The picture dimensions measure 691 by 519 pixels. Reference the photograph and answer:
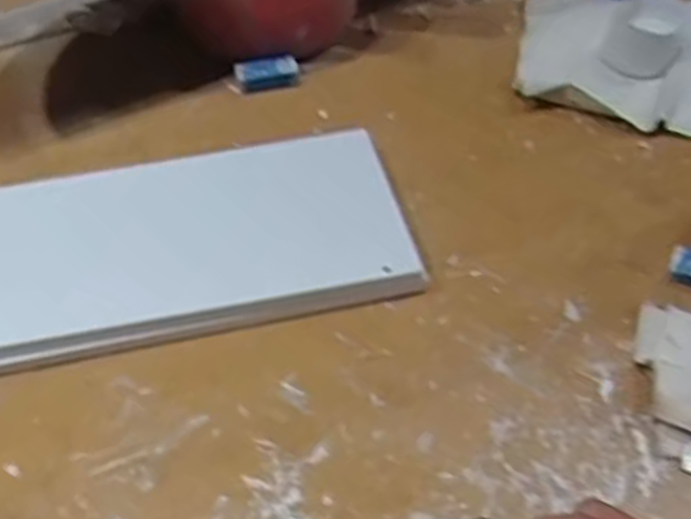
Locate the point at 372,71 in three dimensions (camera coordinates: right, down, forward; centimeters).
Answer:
(2.4, -17.4, 79.2)

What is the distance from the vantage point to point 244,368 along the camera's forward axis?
570 mm

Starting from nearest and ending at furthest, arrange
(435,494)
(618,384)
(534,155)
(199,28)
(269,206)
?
(435,494) → (618,384) → (269,206) → (534,155) → (199,28)

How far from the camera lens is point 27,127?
0.726m

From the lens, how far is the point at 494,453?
536 mm

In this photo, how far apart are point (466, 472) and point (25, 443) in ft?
0.921

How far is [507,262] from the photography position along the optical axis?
642 millimetres

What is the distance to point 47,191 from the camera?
61.3 cm

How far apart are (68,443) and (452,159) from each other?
14.88 inches

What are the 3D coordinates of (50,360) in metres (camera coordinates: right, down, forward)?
(-0.204, 0.070, 0.575)

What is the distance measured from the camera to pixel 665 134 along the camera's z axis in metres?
0.730

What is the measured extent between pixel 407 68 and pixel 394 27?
72 millimetres

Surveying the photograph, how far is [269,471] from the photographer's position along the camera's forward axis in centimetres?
52.6

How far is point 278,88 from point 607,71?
29.9 centimetres

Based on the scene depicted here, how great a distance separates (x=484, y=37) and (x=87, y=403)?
20.22 inches

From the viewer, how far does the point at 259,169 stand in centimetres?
63.7

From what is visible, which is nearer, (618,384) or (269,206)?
(618,384)

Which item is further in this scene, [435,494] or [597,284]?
[597,284]

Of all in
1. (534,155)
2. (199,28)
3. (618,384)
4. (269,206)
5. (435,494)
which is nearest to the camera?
(435,494)

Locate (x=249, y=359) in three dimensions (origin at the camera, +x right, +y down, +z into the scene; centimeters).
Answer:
(-6.6, 6.8, 57.5)

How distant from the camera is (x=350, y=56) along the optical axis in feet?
2.633

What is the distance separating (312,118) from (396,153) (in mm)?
92

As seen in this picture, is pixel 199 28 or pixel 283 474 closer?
pixel 283 474
